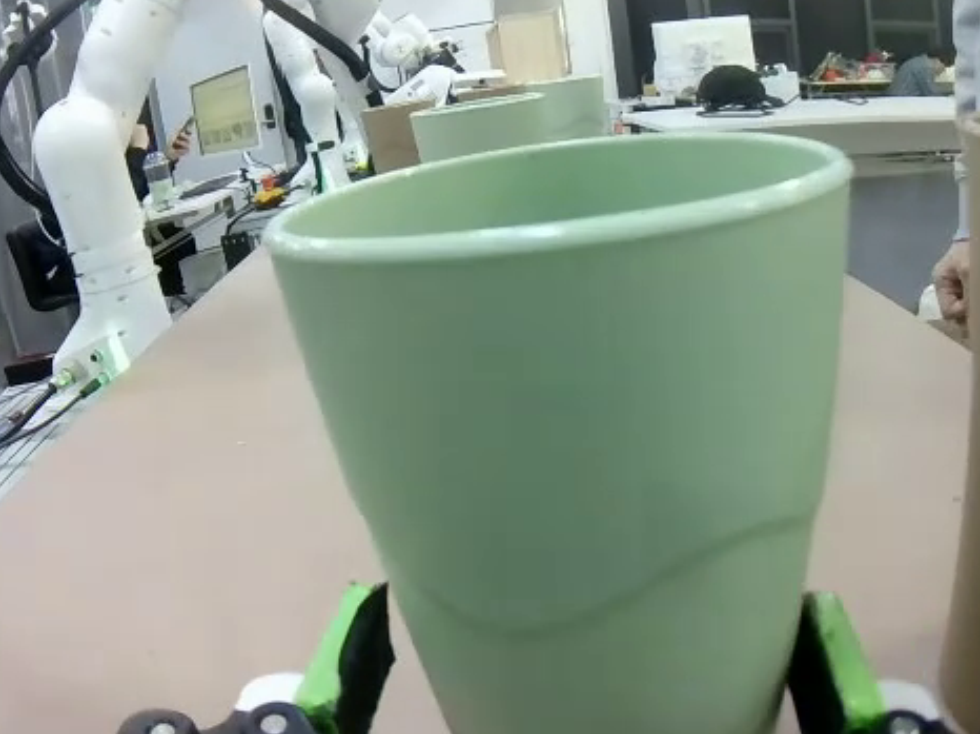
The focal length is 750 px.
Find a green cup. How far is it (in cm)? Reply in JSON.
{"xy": [570, 345], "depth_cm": 7.1}
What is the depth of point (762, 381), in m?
0.078
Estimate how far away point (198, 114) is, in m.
3.136
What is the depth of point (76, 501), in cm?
37.3
